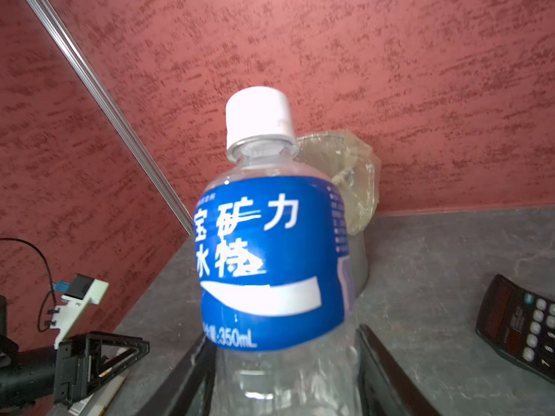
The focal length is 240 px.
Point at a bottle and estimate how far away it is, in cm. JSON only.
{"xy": [269, 218], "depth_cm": 7.3}
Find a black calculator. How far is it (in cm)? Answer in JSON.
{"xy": [548, 337], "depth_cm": 33.6}
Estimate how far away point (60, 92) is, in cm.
67.8
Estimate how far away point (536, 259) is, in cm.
44.0
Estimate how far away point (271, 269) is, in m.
0.07
